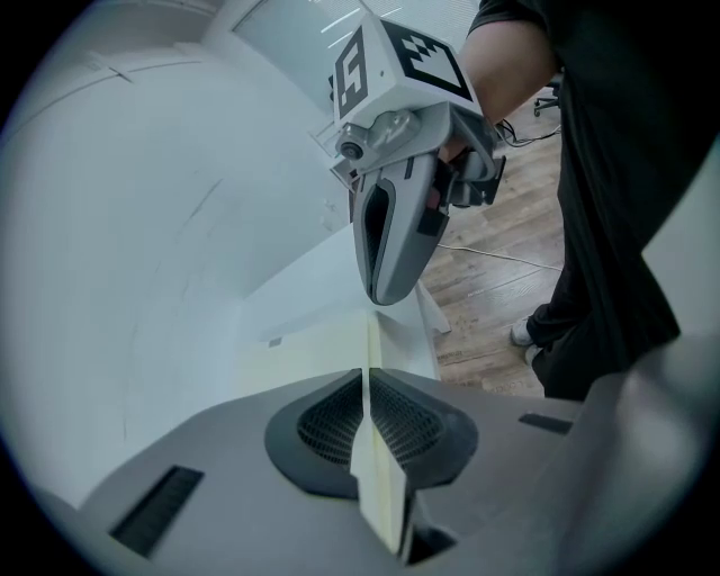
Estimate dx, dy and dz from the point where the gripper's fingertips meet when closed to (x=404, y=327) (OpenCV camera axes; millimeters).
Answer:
(39, -6, 73)

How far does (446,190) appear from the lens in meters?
0.09

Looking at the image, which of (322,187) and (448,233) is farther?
(322,187)

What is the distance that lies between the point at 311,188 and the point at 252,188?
0.57 meters

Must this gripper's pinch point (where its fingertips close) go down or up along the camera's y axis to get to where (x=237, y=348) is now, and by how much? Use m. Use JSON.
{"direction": "down", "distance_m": 0.147}

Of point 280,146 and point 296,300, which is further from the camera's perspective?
point 280,146

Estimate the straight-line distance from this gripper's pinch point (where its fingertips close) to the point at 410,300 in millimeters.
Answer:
101

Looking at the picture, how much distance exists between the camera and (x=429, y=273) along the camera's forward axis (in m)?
0.99

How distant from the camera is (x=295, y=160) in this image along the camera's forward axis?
113.1 cm

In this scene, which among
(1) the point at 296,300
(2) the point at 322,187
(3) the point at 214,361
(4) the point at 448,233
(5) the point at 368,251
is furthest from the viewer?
(2) the point at 322,187

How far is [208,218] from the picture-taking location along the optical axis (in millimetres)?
504

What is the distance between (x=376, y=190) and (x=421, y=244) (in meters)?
0.06

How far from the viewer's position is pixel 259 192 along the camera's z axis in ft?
2.49

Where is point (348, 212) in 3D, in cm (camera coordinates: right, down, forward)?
(-14.1, -74.4, 163.4)

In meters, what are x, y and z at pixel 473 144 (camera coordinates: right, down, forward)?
(0.063, -0.080, 0.069)

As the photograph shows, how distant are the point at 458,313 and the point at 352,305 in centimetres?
76.6

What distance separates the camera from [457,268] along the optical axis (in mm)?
894

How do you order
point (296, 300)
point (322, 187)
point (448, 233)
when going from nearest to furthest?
point (296, 300) < point (448, 233) < point (322, 187)

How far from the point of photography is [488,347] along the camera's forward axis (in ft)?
2.17

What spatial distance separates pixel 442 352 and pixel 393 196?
0.88 meters

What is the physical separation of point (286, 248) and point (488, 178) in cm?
88.3

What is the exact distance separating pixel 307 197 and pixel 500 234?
4.208 ft

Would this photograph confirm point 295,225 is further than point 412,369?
Yes

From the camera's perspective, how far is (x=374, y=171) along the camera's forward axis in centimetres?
12.1

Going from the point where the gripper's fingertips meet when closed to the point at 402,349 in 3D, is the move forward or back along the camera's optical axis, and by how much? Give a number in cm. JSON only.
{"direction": "forward", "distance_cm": 6.4}

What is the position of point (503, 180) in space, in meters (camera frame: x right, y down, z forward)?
(0.987, -0.735, 0.868)

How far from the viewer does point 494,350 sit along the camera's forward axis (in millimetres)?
640
